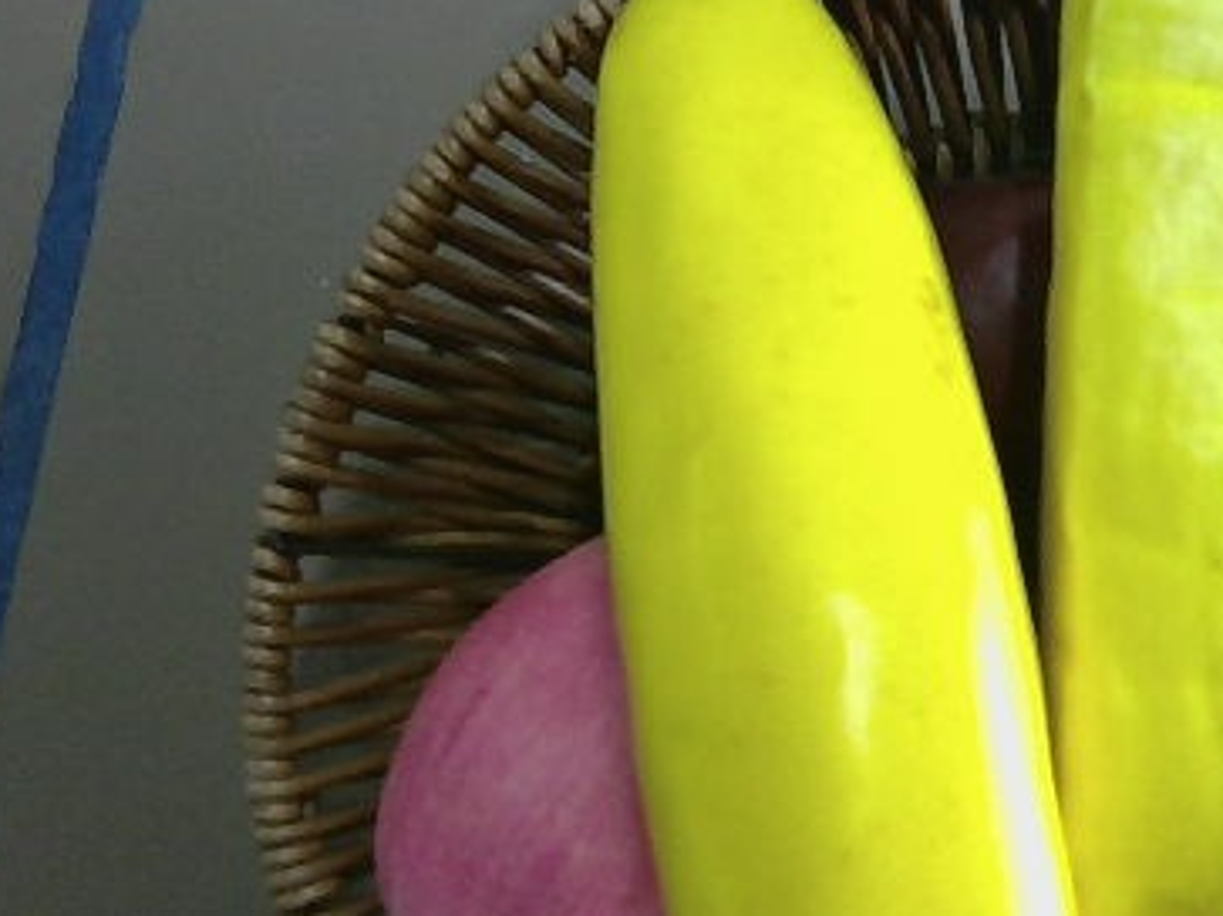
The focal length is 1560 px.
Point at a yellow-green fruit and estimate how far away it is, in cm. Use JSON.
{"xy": [823, 614], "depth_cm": 14.6}
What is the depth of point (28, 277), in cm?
28.0
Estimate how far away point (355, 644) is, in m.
0.232
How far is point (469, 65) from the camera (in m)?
0.270
